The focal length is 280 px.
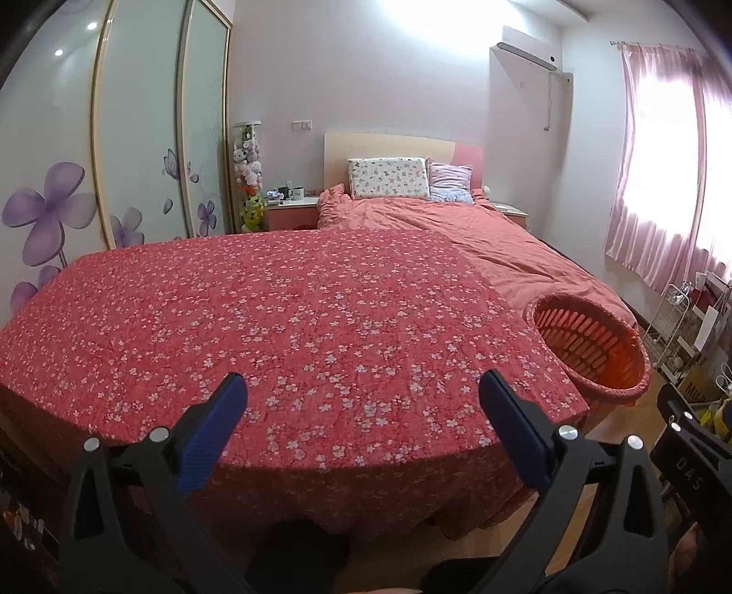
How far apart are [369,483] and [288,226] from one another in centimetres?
207.9

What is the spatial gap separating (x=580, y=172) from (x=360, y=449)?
3221 mm

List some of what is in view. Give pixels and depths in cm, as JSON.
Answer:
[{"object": "floral tablecloth", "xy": [275, 310], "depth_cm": 36.7}]

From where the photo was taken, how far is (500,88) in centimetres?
191.1

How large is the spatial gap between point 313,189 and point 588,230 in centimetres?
269.2

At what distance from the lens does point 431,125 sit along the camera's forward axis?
2.090m

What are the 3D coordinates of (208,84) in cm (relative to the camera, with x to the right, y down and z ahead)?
(-113.2, -153.1, 133.6)

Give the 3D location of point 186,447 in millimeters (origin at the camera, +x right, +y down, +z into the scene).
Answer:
(-53, 44, 62)

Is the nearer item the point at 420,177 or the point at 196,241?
the point at 196,241

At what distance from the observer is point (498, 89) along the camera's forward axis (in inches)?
75.62

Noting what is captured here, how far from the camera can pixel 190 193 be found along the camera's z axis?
4.649 feet

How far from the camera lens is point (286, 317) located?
355 millimetres

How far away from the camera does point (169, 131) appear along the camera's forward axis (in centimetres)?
107.7

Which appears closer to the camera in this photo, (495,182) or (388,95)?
(388,95)

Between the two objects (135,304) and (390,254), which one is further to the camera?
(390,254)

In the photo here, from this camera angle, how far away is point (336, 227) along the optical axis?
59.38 inches

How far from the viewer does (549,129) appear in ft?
7.024

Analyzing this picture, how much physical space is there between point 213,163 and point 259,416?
2144 millimetres
